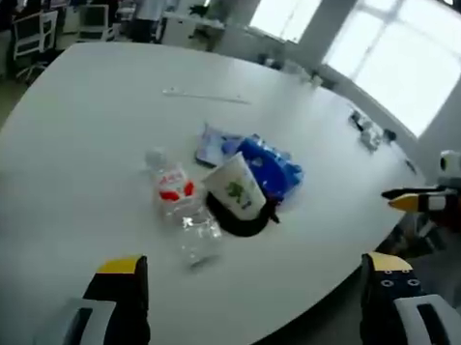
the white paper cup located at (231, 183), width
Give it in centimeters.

5.8 cm

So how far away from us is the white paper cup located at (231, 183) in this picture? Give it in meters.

0.270 m

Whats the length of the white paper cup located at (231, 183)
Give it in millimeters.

88 mm

